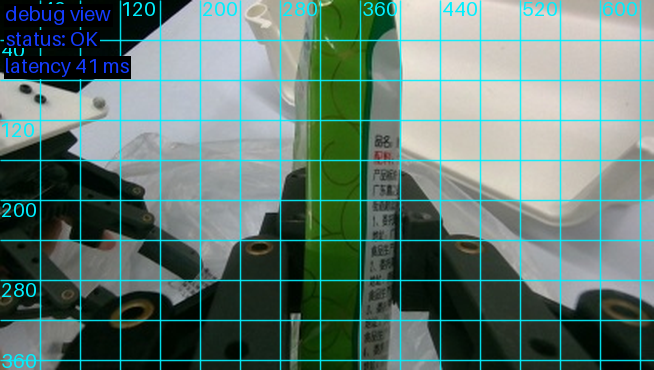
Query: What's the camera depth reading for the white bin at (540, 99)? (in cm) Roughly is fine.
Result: About 25 centimetres
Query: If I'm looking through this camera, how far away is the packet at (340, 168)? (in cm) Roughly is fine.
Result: About 7 centimetres
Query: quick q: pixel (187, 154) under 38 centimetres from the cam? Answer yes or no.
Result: Yes
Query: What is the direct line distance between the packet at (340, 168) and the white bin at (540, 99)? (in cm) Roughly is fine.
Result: About 24 centimetres
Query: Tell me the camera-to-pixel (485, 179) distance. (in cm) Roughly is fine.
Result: About 23 centimetres
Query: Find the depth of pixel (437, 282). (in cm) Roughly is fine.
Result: About 7 centimetres
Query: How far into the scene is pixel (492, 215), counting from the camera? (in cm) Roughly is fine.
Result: About 22 centimetres
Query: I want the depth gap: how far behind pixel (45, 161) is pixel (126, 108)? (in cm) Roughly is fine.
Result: About 21 centimetres
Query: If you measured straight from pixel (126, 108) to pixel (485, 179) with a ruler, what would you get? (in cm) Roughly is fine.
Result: About 38 centimetres
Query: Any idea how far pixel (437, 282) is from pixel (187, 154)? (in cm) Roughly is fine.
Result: About 21 centimetres
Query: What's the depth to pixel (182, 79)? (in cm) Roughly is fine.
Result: About 38 centimetres
